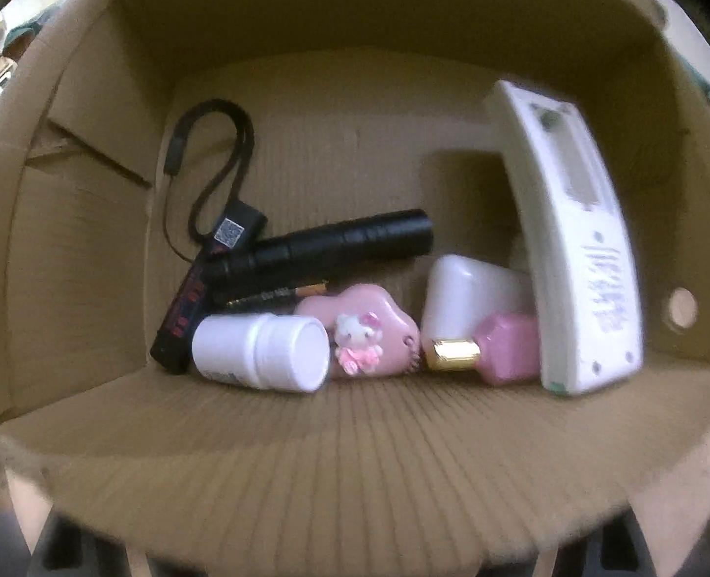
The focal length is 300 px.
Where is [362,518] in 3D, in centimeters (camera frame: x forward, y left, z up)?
(4.3, -0.2, -4.2)

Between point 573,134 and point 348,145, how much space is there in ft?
0.34

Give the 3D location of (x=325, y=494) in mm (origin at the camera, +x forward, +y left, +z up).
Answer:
(50, 6, -41)

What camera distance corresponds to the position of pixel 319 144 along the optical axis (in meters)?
0.13

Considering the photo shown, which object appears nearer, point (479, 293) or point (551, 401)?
point (551, 401)

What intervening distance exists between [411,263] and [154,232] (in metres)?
0.12

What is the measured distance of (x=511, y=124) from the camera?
0.09 metres

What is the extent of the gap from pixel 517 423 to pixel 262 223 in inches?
4.60

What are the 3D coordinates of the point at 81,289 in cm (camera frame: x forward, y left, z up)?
(8.0, 10.4, 0.2)

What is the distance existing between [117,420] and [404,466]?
85 mm

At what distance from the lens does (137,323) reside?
11.6 cm

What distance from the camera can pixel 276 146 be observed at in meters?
0.13

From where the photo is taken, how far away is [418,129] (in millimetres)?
130

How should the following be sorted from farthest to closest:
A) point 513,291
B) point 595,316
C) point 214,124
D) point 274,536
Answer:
point 214,124 → point 513,291 → point 595,316 → point 274,536

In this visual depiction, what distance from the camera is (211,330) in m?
0.10

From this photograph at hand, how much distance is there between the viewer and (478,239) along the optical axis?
12.6 centimetres

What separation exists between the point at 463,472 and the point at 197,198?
0.15 metres

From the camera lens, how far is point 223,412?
8.2cm

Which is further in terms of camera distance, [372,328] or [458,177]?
[458,177]

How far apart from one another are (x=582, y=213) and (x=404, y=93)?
0.10 metres

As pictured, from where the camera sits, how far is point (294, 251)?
0.11m

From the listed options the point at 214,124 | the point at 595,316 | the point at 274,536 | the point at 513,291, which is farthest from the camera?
the point at 214,124

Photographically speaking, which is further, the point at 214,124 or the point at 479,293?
the point at 214,124
